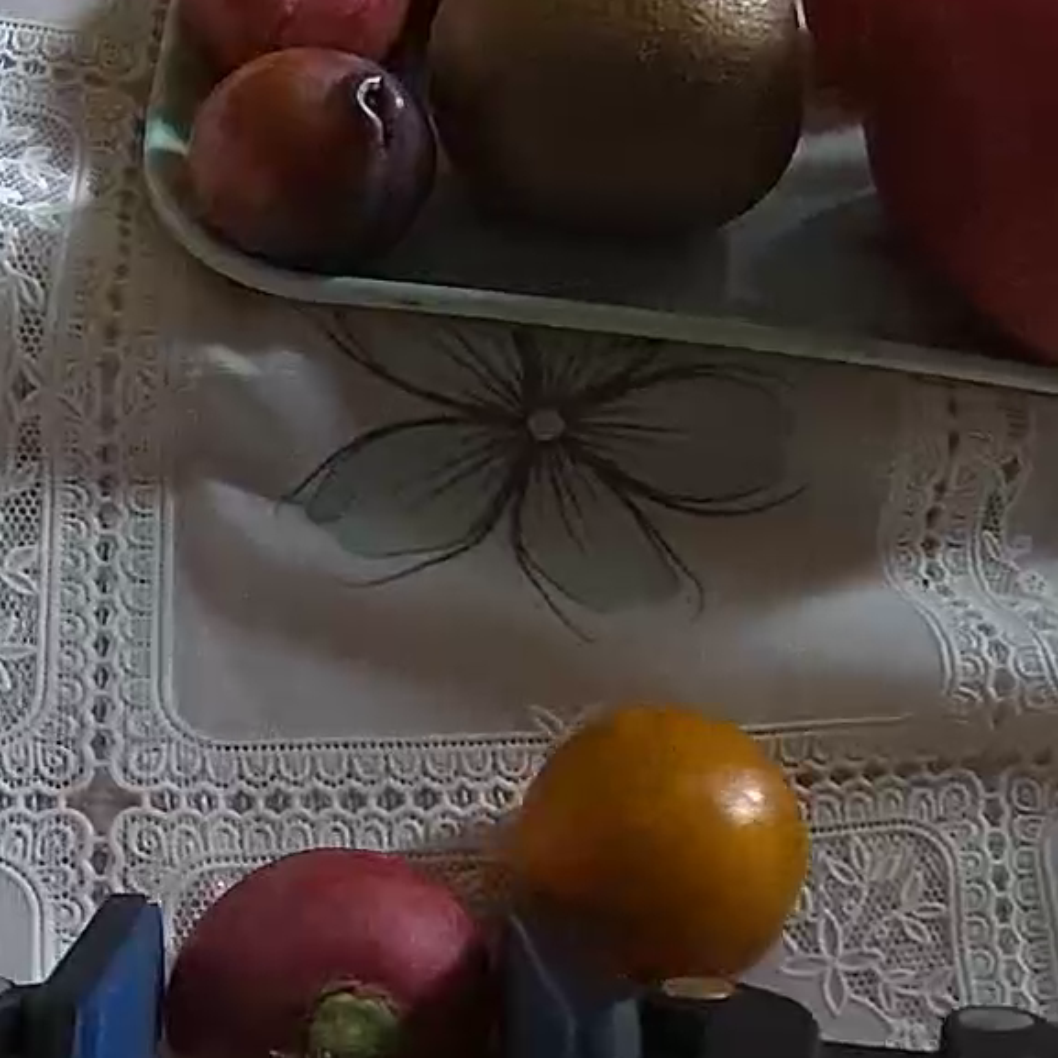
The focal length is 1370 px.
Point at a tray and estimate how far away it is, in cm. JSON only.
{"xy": [807, 275], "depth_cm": 20.8}
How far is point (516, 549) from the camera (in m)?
0.206
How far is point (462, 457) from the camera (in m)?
0.209
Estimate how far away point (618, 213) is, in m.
0.198
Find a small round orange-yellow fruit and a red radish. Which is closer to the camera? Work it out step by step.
Small round orange-yellow fruit: at (664, 831), depth ≈ 16.3 cm
Red radish: at (329, 996), depth ≈ 13.6 cm
Compare the depths: 13.6 < 16.3
Answer: red radish
